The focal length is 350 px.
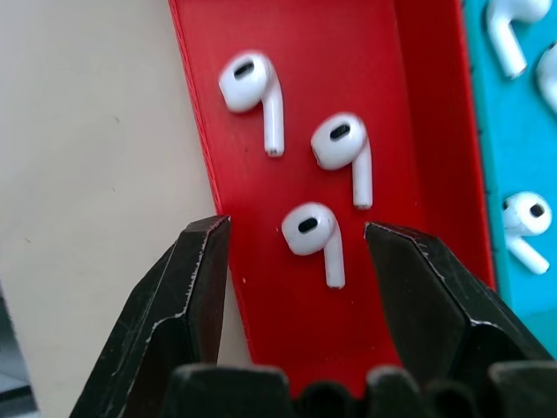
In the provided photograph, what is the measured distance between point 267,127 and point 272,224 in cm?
3.1

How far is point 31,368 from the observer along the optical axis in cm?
11.8

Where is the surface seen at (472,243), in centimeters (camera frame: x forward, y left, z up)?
(9.2, -5.1, -0.9)

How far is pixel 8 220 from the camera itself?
11.2 cm

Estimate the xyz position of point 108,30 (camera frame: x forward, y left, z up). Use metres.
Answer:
(0.109, 0.054, 0.057)

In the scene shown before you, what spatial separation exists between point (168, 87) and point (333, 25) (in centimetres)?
5.7

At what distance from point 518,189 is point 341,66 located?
0.07 metres

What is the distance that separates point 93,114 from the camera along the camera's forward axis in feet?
0.36

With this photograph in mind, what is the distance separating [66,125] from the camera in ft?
0.36

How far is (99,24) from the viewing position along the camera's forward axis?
0.11 metres

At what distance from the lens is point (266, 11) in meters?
0.11

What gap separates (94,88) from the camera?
11.1 cm

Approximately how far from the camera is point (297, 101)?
11.3 centimetres

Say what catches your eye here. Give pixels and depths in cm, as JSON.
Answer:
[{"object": "earbud", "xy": [311, 236], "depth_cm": 10.6}]

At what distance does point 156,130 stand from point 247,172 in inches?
1.29
